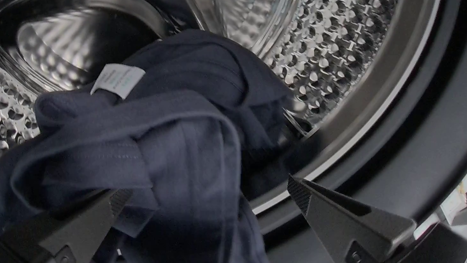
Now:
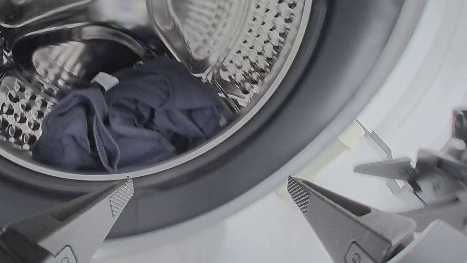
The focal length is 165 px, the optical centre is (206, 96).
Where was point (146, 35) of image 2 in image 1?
[172, 3]
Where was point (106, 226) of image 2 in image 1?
on the gripper
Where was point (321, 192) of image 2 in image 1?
on the gripper
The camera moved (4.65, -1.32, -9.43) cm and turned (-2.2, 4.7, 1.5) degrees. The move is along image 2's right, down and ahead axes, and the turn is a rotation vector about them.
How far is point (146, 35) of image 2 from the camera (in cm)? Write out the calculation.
In image 1: (172, 3)
Lens distortion: too large to triangulate
Depth by eye ≈ 27.7 cm
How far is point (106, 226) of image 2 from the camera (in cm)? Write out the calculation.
In image 1: it moves with the camera, so can't triangulate
Depth by eye ≈ 6.3 cm
